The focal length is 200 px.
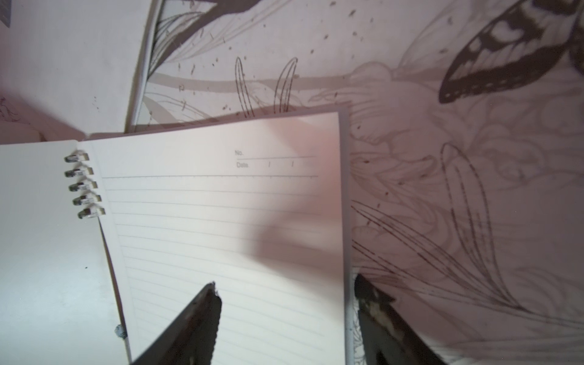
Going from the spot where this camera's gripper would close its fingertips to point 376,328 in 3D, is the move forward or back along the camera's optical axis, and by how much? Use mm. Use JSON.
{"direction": "back", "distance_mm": 19}

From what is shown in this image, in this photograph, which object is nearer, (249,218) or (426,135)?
(426,135)

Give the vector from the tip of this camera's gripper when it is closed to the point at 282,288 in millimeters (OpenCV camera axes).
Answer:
(-3, 4, 14)

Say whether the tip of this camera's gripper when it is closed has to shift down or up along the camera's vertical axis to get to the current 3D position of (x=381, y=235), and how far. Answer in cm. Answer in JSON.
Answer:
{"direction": "up", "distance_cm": 2.7}

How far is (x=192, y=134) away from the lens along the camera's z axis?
11.7 centimetres

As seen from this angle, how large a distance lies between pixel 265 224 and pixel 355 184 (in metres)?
0.049

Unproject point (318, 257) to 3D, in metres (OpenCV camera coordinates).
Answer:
(0.015, 0.036, 0.100)

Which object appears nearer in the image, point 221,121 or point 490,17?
point 490,17

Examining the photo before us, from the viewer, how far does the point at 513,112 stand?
0.227ft

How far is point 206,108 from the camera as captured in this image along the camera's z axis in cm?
11.6

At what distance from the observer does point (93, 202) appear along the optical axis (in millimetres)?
160

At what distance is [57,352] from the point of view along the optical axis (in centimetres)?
19.3

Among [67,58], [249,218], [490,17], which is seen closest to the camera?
[490,17]

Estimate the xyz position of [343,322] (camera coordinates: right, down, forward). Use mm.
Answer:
(28, 66, 101)

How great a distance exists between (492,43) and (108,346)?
31.4 centimetres

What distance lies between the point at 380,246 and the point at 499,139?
5.6 cm

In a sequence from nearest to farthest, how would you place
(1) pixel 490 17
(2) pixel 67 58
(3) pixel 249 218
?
(1) pixel 490 17 < (3) pixel 249 218 < (2) pixel 67 58

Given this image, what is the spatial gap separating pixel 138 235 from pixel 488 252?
195 millimetres

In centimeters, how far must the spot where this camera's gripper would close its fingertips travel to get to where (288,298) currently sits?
1.6

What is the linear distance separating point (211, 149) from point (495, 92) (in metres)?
0.121

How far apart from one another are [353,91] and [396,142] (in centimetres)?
2.7

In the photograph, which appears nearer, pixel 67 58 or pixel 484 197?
pixel 484 197

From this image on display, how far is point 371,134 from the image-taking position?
0.086 metres

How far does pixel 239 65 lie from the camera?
0.344ft

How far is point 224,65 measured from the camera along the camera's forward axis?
10.8cm

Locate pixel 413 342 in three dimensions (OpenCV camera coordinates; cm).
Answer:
(3.8, 4.6, 6.2)

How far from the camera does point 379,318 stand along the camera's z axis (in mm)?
74
